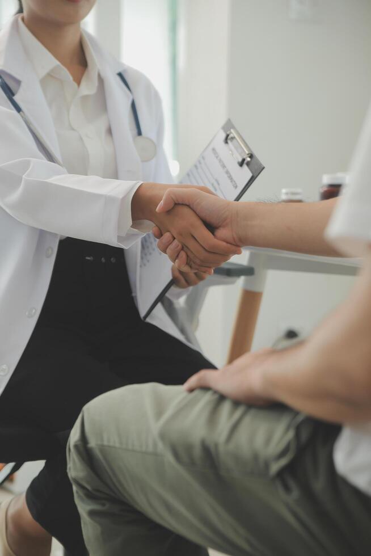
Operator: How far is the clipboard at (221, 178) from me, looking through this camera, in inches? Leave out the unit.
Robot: 51.6
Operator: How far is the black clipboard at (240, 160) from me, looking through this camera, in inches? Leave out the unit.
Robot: 49.4
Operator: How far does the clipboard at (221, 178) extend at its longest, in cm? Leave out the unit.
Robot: 30.9
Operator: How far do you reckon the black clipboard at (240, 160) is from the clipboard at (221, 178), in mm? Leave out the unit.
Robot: 64
